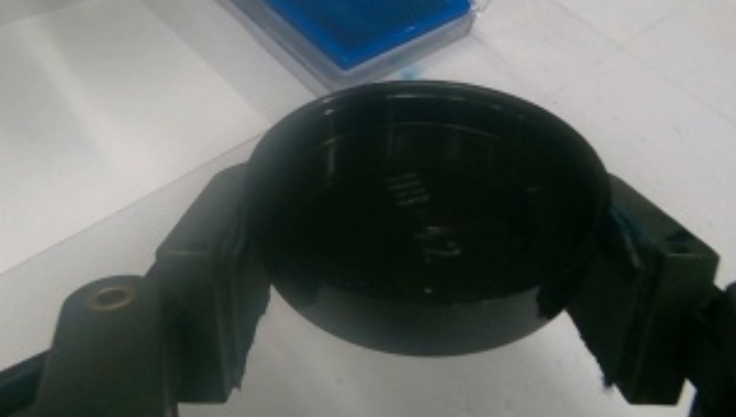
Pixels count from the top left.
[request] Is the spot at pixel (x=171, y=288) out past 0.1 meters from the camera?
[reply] No
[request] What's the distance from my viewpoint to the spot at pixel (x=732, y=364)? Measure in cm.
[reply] 6.4 centimeters
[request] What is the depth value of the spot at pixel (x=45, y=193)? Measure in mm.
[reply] 166 millimeters
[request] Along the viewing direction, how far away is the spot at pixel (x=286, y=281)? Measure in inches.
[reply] 3.3 inches
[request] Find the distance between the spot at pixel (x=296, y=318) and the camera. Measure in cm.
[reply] 15.8 centimeters
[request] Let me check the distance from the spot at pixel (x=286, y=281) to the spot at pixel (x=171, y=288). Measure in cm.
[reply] 1.8 centimeters
